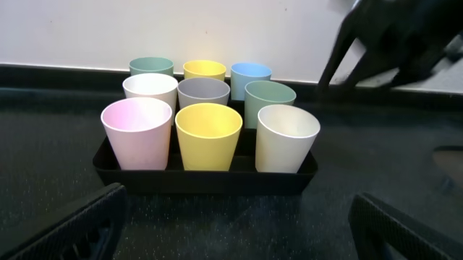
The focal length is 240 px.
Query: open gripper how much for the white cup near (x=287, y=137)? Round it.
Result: Somewhere near 6 cm.
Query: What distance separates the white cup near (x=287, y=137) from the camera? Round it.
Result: 25 cm from the camera.
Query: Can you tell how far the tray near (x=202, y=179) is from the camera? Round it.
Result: About 27 cm from the camera.
